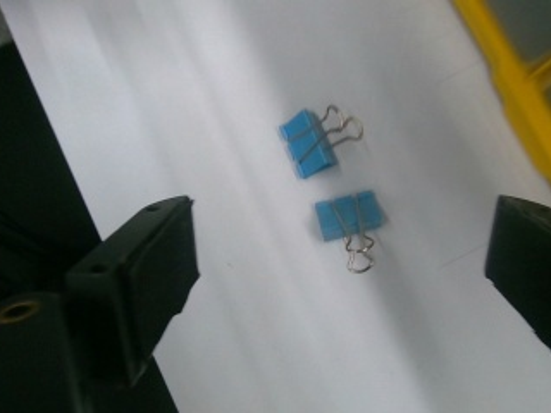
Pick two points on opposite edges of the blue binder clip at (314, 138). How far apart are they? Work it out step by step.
Actual size ≈ 5.5 cm
Edge pixels: (289, 151), (356, 120)
Size in pixels = √((356 - 289)² + (151 - 120)²) = 74 px
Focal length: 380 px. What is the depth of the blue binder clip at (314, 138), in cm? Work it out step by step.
Distance from the camera = focal length · actual size / size in pixels = 380 · 5.5 / 74 = 28.2 cm
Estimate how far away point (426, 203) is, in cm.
26.8
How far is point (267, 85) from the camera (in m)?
0.279
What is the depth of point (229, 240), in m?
0.269
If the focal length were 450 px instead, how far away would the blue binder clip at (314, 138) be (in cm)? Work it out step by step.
Distance from the camera = focal length · actual size / size in pixels = 450 · 5.5 / 74 = 33.4 cm
